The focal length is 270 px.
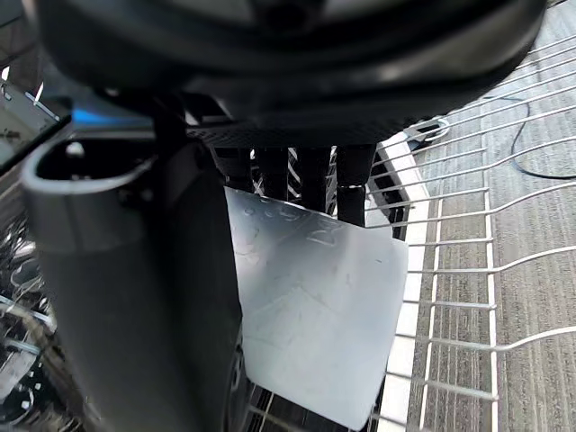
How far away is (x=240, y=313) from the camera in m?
0.08

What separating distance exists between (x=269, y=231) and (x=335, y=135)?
0.04 meters

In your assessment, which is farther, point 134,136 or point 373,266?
point 373,266

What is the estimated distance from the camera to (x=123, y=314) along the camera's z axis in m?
0.05

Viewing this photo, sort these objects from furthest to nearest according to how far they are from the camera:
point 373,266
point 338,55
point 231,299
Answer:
point 373,266 → point 231,299 → point 338,55

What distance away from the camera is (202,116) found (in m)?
0.06

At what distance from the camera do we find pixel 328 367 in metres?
0.09

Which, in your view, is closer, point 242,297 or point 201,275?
point 201,275

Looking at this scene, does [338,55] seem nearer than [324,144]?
Yes

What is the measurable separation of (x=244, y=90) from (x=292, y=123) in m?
0.01

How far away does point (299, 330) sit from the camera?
0.290 feet

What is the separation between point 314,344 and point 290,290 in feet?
0.06

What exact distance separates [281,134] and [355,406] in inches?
3.33

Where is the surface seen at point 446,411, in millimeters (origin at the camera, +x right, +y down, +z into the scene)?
(254, 315, 441)

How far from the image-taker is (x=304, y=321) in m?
0.09

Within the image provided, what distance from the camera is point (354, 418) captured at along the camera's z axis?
8.2 centimetres

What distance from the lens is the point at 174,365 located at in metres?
0.05

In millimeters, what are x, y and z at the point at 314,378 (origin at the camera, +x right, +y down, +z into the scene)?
(7, 49, 84)

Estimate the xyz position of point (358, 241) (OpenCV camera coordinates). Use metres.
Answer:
(0.025, 0.009, 0.102)

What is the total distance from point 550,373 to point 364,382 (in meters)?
0.52

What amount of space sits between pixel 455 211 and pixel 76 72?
74.5cm

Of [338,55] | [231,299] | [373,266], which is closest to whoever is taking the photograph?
[338,55]

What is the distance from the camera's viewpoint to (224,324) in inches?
2.68
